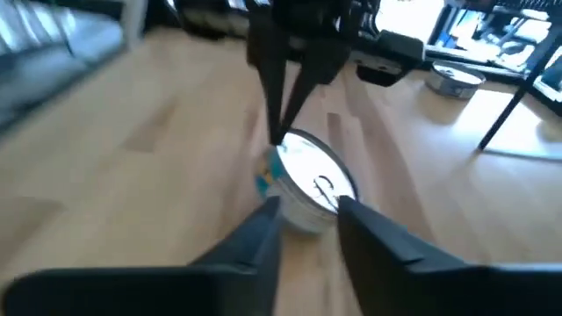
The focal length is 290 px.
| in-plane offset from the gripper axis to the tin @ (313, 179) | 0.7 centimeters to the right, then 2.9 centimeters down |
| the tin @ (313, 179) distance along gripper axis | 8.9 centimeters |
